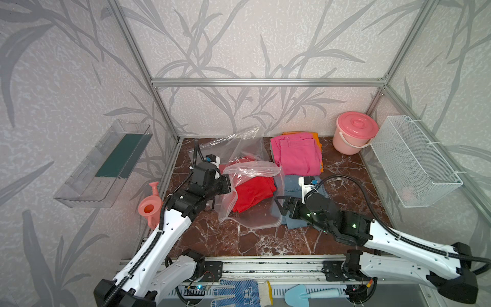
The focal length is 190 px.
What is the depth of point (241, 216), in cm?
89.9
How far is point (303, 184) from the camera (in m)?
0.634
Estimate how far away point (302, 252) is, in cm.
79.8
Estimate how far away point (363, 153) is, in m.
1.199
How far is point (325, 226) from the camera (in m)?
0.529
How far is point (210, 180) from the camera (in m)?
0.567
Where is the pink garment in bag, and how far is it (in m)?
(296, 154), 1.025 m
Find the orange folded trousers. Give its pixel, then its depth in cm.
(317, 141), 115.7 cm
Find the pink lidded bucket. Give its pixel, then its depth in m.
(347, 140), 1.023 m
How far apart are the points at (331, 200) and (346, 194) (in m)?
0.554
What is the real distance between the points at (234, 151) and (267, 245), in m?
0.467
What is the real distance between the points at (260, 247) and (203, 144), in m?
0.698
